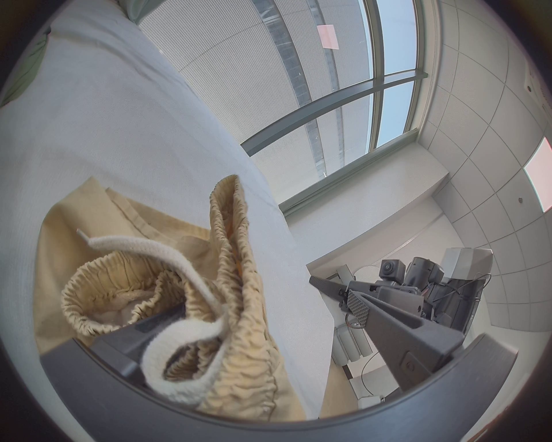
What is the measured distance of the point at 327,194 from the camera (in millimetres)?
1978

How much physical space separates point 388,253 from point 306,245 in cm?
148.6

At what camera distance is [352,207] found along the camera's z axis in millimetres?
1834

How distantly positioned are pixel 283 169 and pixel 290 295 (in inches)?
58.85

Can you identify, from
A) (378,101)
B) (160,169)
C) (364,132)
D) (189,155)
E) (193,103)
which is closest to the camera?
(160,169)

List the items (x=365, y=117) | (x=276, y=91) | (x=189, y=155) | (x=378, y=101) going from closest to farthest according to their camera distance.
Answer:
(x=189, y=155) < (x=276, y=91) < (x=378, y=101) < (x=365, y=117)

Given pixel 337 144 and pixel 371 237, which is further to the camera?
pixel 371 237

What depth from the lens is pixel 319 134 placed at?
1.443 metres

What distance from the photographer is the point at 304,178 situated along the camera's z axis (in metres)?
1.945

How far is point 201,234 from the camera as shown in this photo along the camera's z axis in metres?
0.203

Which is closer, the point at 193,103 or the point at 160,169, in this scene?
the point at 160,169

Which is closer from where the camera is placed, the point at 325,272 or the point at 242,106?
the point at 242,106

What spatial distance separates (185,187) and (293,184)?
180.4 centimetres

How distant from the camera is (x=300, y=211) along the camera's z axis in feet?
6.728

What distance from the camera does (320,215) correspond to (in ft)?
6.403

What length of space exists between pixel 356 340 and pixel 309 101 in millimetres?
3096

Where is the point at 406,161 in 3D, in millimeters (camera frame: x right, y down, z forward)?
(1942, -900, 1702)

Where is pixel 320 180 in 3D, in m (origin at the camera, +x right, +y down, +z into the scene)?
(0.582, -0.541, 1.899)

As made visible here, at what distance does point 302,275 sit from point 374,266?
216.6 centimetres

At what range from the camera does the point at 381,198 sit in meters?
1.723

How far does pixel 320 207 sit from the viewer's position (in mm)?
1973

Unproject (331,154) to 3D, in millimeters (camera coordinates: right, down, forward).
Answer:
(706, -867, 1761)

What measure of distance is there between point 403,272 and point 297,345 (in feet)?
0.921
